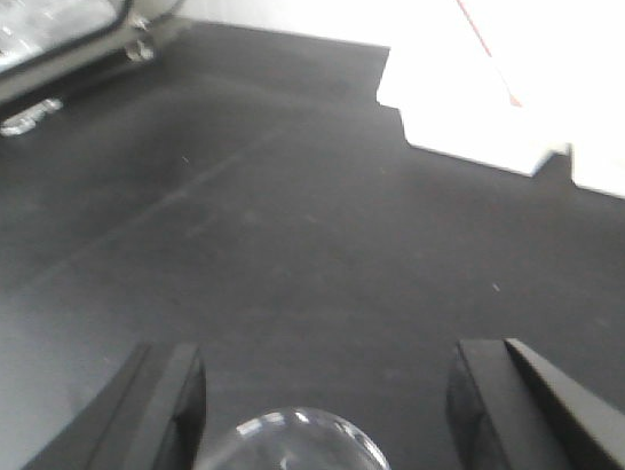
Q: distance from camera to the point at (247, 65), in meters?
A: Estimated at 0.793 meters.
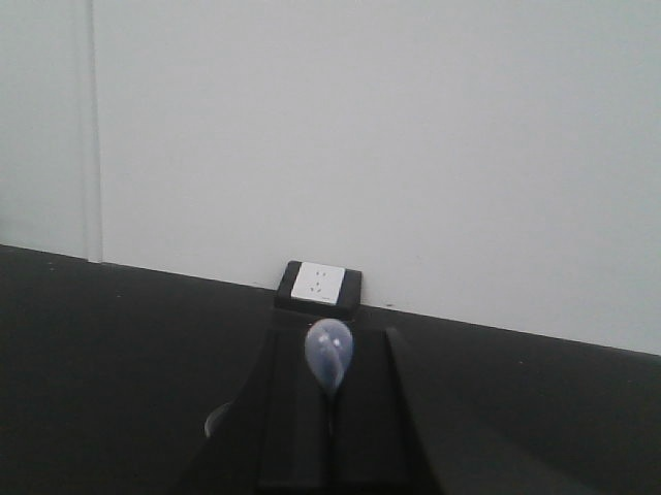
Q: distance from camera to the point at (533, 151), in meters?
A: Estimated at 0.854 meters.
